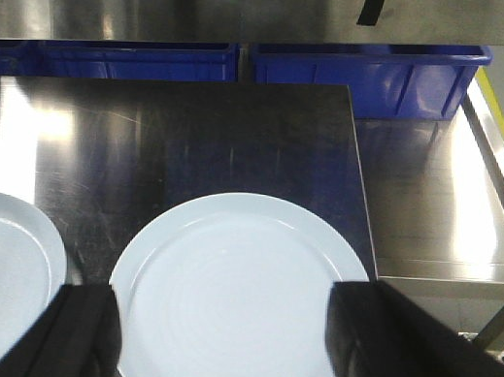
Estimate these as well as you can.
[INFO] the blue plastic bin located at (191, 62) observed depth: 94.8 cm
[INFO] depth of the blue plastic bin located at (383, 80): 102.2 cm
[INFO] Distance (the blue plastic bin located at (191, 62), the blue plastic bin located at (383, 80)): 40.9 cm
